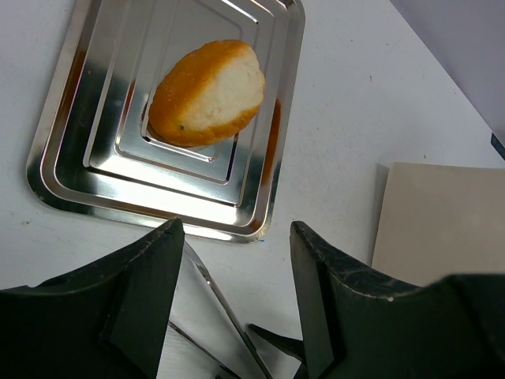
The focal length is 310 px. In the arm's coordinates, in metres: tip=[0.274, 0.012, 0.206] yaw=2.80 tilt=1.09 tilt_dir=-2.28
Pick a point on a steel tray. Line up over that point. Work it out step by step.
Steel tray: pixel (99, 163)
Where the gripper would land: (134, 223)
Offset right in the image ~ -0.034 m
Offset up in the image ~ 0.057 m
Image right, in the arm's axes = (cos(yaw), sin(yaw)) = (cos(2.80), sin(2.80)) = (-0.942, 0.335)
Image up, in the arm's axes = (-sin(yaw), cos(yaw)) = (-0.335, -0.942)
Move = offset right * image right + offset up * image up = -0.034 * (-0.942, 0.335) + 0.057 * (-0.335, -0.942) = (0.013, -0.065) m
New position = tip + move = (0.274, 0.012) + (0.013, -0.065) = (0.287, -0.053) m
Distance to move = sqrt(0.013**2 + (-0.065)**2) = 0.066 m
Already lined up (within 0.02 m)? 0.066 >= 0.02, so no
